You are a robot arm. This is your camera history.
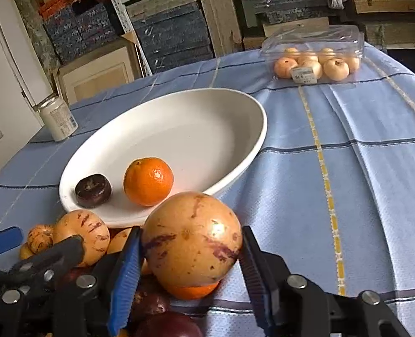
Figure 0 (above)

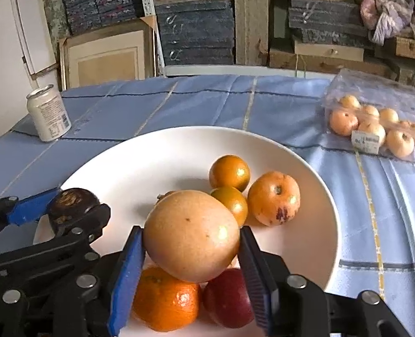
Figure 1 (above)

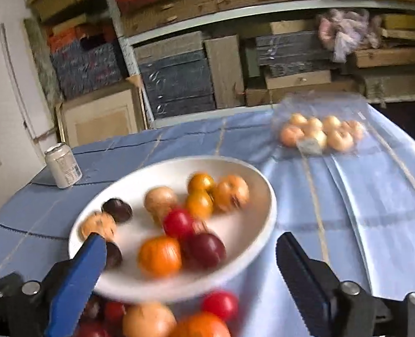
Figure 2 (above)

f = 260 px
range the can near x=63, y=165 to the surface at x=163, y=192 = 29.7 cm
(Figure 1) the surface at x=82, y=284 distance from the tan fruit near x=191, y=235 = 4.7 cm
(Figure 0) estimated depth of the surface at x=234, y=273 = 16.8 cm
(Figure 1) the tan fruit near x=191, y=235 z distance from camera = 10.0 cm
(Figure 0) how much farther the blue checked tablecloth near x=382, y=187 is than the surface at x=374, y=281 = 5.4 cm
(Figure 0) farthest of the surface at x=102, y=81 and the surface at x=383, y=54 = the surface at x=102, y=81
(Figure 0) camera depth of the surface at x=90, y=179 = 26.8 cm
